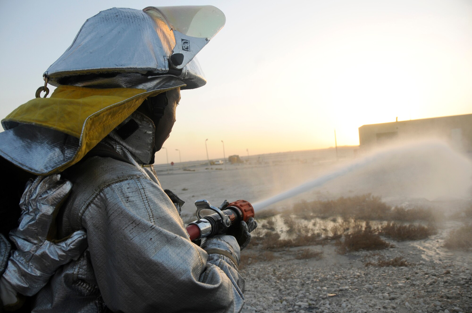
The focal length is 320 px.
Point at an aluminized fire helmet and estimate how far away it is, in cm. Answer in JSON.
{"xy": [137, 46], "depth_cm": 64.2}
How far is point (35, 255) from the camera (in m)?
0.553
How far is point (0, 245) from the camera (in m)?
0.566
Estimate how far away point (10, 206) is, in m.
0.585
